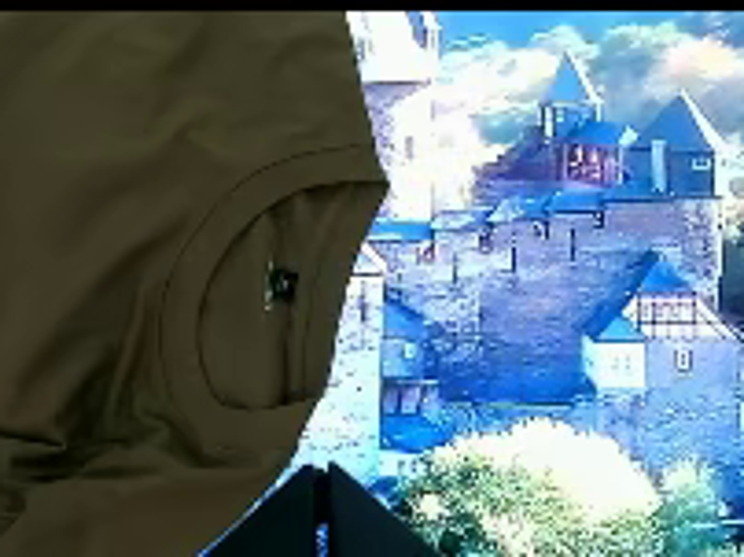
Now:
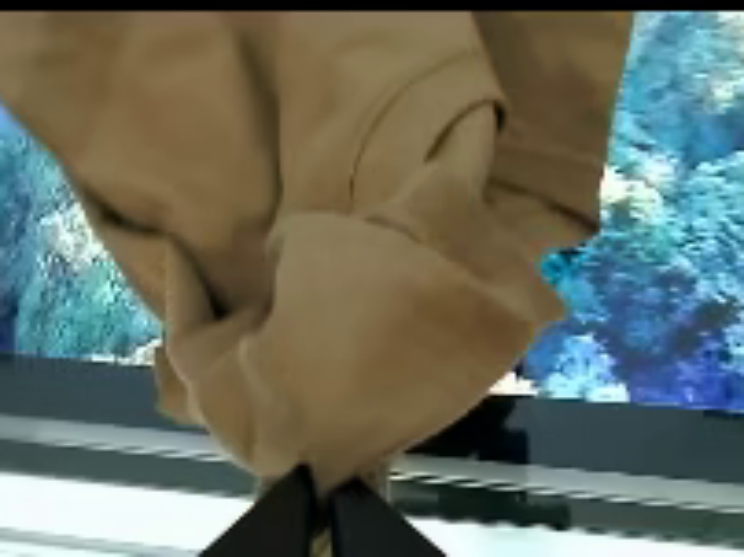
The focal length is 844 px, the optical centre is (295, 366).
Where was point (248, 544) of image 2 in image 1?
on the gripper
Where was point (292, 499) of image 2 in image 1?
on the gripper
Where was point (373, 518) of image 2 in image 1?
on the gripper
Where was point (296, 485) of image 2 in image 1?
on the gripper
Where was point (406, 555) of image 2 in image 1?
on the gripper
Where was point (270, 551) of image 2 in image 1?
on the gripper
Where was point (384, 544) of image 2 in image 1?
on the gripper
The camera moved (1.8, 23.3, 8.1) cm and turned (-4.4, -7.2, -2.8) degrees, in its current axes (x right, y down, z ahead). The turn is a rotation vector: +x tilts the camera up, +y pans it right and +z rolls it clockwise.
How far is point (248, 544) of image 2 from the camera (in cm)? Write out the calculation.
In image 1: it moves with the camera, so can't triangulate
Depth by eye: about 12.2 cm
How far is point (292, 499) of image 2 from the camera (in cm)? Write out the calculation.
In image 1: it moves with the camera, so can't triangulate
Depth by eye: about 14.1 cm
